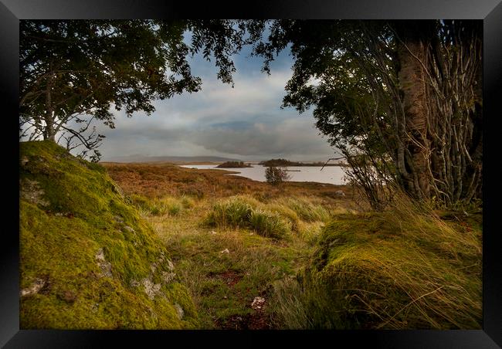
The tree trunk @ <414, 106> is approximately 0.3 m in width.
